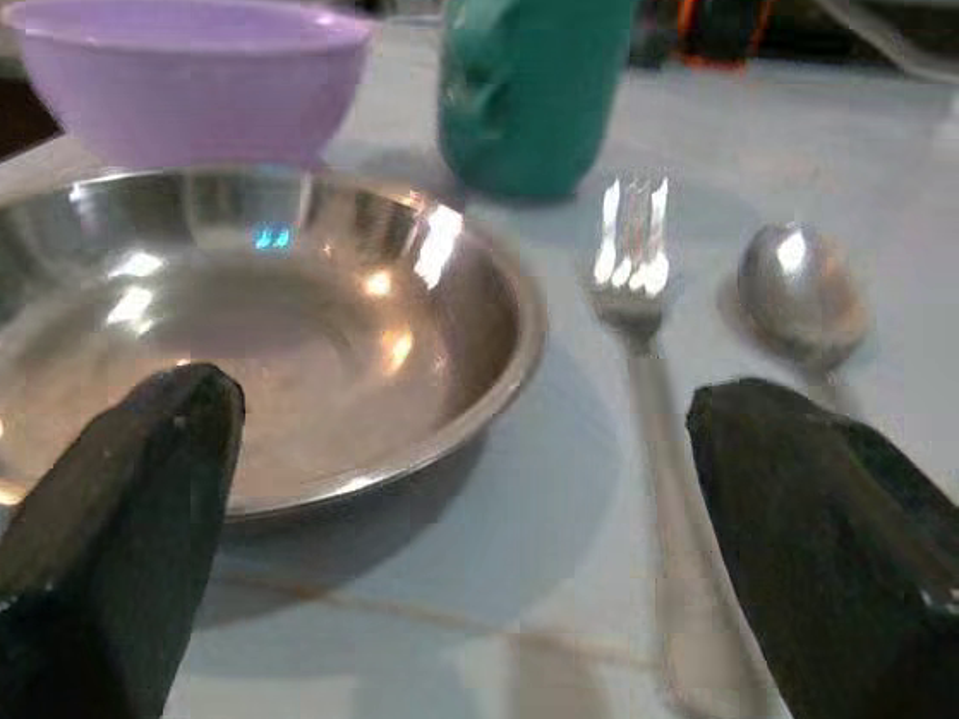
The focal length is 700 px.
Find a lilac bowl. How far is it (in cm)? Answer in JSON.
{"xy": [160, 78], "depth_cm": 22.8}
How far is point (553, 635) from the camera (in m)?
0.132
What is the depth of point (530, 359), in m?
0.153
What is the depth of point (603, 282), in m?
0.236
